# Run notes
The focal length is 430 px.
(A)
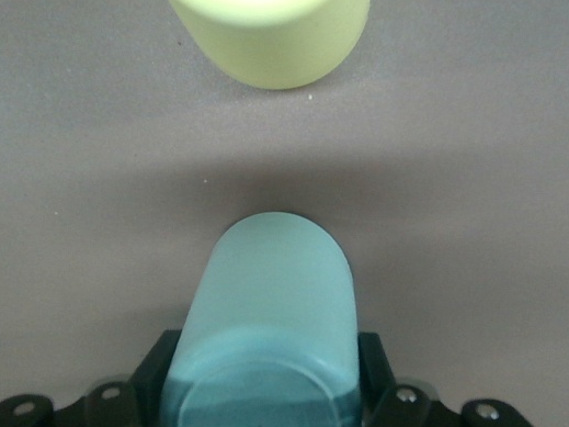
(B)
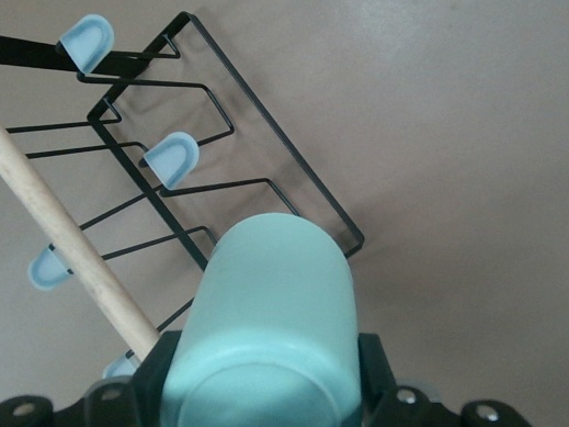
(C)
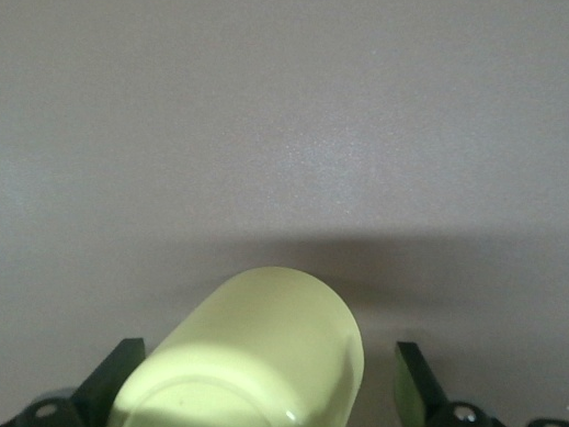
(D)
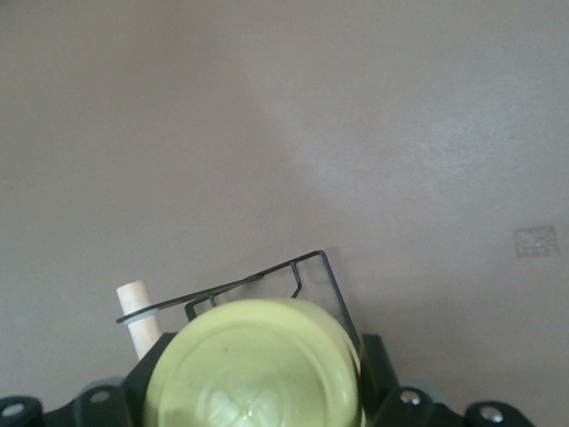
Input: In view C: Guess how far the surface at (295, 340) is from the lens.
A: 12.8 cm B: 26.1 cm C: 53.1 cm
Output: A: 12.8 cm
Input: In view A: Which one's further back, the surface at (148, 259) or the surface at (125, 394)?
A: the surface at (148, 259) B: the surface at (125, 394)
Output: A: the surface at (148, 259)
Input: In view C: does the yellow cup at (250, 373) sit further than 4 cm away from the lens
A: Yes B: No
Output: A: Yes
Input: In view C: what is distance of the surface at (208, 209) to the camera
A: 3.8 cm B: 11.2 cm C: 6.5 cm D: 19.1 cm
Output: D: 19.1 cm
